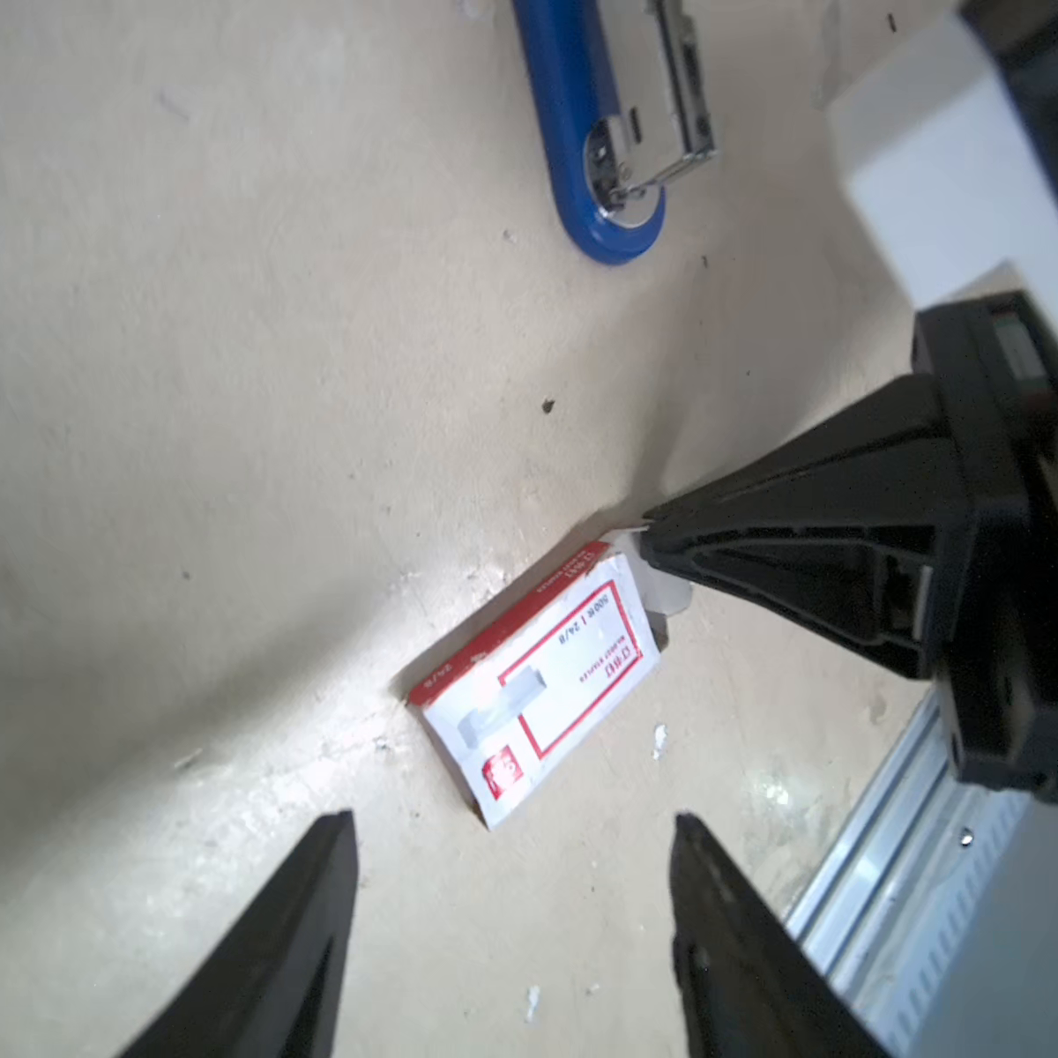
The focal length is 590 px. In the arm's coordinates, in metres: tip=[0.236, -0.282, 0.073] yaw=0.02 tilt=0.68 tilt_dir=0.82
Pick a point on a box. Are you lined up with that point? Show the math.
Box: at (520, 696)
Where the gripper would land if lowered straight down: (381, 731)
Error right in the image ≈ 0.035 m
Error up in the image ≈ 0.004 m
Image right, in the arm's axes = (cos(yaw), sin(yaw)) = (cos(0.02), sin(0.02)) = (1.000, 0.020)
Image up, in the arm's axes = (-sin(yaw), cos(yaw)) = (-0.020, 1.000)
Move = error right × image right + error up × image up = 0.035 × (1.000, 0.020) + 0.004 × (-0.020, 1.000) = (0.035, 0.005) m
Goal = tip + move = (0.236, -0.282) + (0.035, 0.005) = (0.271, -0.277) m
Length of the move = √(0.035² + 0.005²) = 0.035 m
Lined up (within 0.02 m)? 0.035 ≥ 0.02, so no
